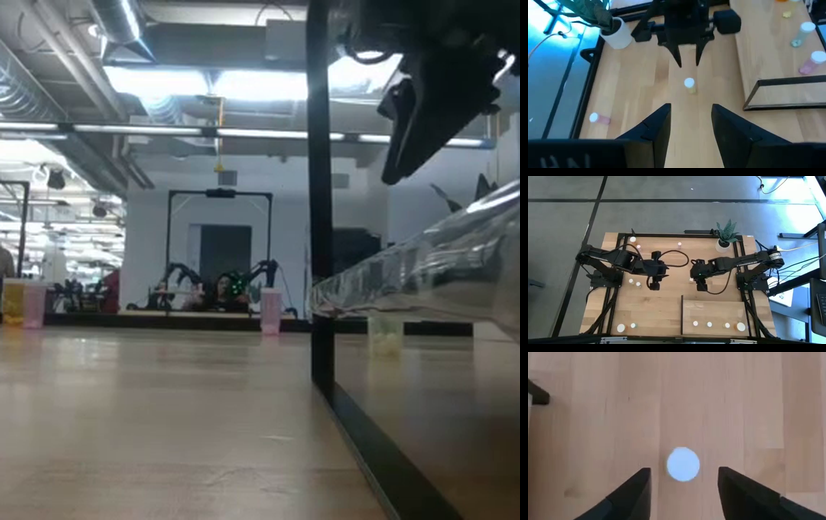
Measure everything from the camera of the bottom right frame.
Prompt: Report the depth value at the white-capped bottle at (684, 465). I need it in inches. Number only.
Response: 7.2

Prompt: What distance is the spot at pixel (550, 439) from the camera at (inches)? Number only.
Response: 9.0

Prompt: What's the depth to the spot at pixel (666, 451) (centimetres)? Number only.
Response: 24.5

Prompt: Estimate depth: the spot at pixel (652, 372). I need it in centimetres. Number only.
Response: 25.2

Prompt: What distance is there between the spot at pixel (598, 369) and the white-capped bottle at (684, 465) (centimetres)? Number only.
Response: 14.5

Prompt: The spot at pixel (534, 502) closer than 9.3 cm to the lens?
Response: Nope.

